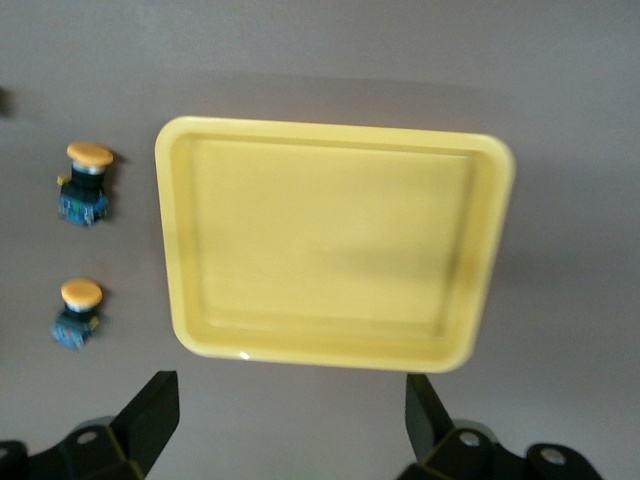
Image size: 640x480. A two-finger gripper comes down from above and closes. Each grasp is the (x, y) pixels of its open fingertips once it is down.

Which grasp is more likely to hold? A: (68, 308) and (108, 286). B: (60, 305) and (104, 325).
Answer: B

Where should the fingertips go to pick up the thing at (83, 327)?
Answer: [[54, 302], [110, 321]]

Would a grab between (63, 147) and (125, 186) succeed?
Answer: Yes

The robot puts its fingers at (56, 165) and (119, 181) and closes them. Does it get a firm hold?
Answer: Yes

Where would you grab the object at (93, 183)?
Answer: [[60, 171], [114, 191]]

